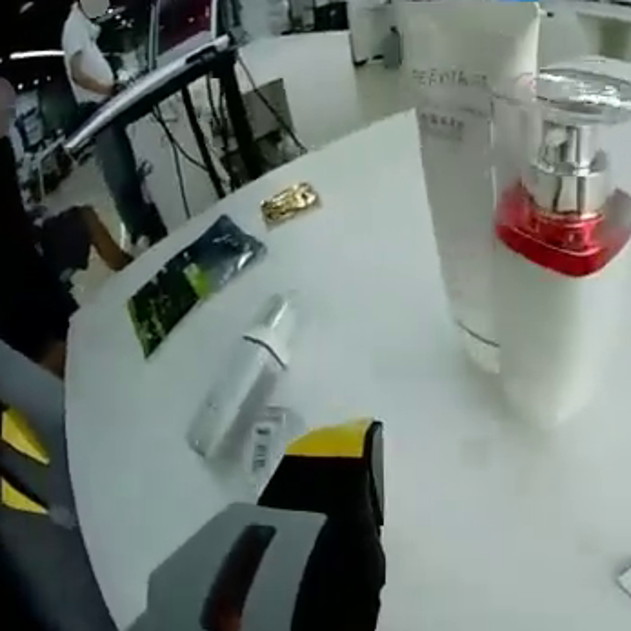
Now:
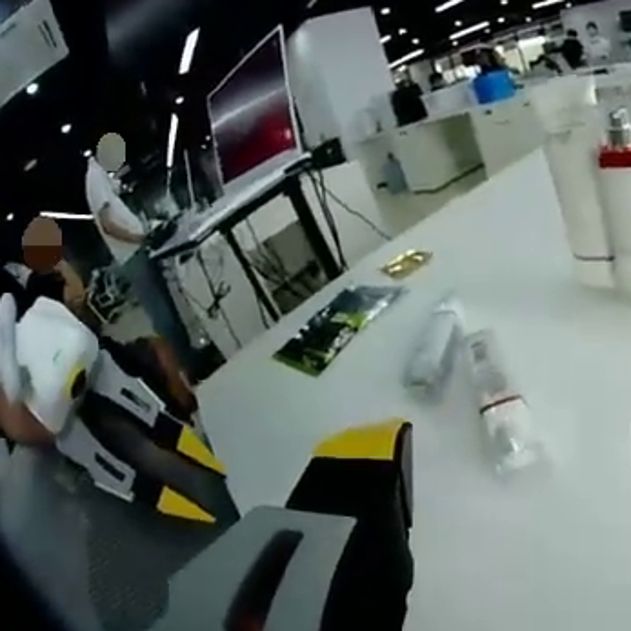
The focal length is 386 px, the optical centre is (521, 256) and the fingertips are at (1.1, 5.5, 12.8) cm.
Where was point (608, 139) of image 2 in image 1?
[532, 179]
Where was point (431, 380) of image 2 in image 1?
[212, 454]
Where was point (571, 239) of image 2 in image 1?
[455, 290]
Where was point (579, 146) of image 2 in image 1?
[473, 158]
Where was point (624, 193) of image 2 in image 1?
[533, 303]
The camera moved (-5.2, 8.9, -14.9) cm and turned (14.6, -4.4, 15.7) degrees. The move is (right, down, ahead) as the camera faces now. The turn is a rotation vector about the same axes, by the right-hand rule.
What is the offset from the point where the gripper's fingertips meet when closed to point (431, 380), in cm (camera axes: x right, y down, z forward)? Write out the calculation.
Match in image 1: (212, 454)
Lens distortion: too large to triangulate
Depth ≈ 25.8 cm
Right of the camera ≈ -6.3 cm
Down from the camera ≈ 8.8 cm
From the fingertips = (right, down, depth) - fingertips = (-6.3, 8.8, 25.8) - (1.1, 5.5, 12.8) = (-7.4, 3.3, 13.0) cm
Would the fingertips close on that exact spot? no
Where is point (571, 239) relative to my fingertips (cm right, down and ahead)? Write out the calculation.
Match in image 1: (455, 290)
Lens distortion: small
With the camera's turn undone = (455, 290) rotated by (-14.6, 4.4, -15.7) degrees = (508, 406)
Parallax in y = 406 - 239 = 167 px
Pixels from centre = 406 - 256 = 150 px
Depth = (focal length · move down - pixels from centre · move ahead) / parallax = (386 · 8.9 - 150 · (-14.9)) / 167 = (3435.4 - (-2235)) / 167 = 5670.4 / 167 = 34.0 cm
Right of the camera = (x - centre x) · depth / focal length = (571 - 521) · 34.0 / 386 = 4.4 cm
Down from the camera = (y - centre y) · depth / focal length = (239 - 256) · 34.0 / 386 = -1.5 cm
From the fingertips = (right, down, depth) - fingertips = (4.4, -1.5, 34.0) - (1.1, 5.5, 12.8) = (3.3, -7.0, 21.2) cm
Would the fingertips close on that exact spot? no
